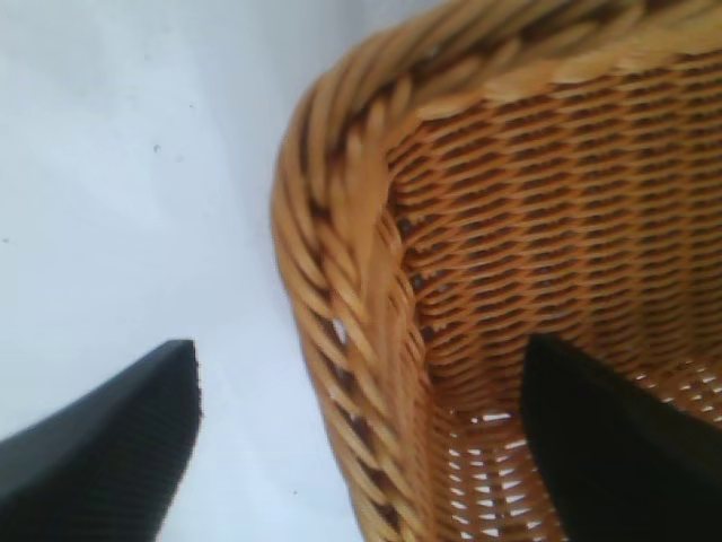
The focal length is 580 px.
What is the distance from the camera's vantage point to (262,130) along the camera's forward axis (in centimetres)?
19.1

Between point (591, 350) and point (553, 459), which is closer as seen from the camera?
point (553, 459)

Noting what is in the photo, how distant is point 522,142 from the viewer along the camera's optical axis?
193 mm

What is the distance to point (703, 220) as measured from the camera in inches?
8.51

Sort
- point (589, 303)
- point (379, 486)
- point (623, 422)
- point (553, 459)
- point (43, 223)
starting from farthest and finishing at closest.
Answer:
point (589, 303) → point (43, 223) → point (379, 486) → point (553, 459) → point (623, 422)

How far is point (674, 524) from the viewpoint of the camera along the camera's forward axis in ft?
0.230

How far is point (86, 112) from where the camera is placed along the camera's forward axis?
0.179m

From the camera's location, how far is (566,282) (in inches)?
8.39

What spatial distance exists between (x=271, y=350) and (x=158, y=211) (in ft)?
0.213

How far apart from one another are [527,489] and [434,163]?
12.9 centimetres

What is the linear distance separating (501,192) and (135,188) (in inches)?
4.74

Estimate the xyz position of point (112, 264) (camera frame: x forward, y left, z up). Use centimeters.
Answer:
(19.6, 8.5, -0.3)

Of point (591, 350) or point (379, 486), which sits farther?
point (591, 350)

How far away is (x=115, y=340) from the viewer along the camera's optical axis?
204 mm

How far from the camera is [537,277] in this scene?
0.210m

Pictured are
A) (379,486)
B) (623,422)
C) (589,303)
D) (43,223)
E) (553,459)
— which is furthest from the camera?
(589,303)

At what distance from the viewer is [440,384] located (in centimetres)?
22.0

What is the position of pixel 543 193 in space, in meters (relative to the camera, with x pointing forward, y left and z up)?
(0.201, -0.060, 0.021)

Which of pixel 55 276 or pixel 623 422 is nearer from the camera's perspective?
pixel 623 422

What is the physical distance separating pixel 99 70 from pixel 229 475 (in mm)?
156

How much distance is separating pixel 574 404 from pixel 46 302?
172mm

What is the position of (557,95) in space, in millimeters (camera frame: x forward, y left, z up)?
(190, -62, 52)

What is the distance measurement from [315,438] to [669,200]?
16.1cm
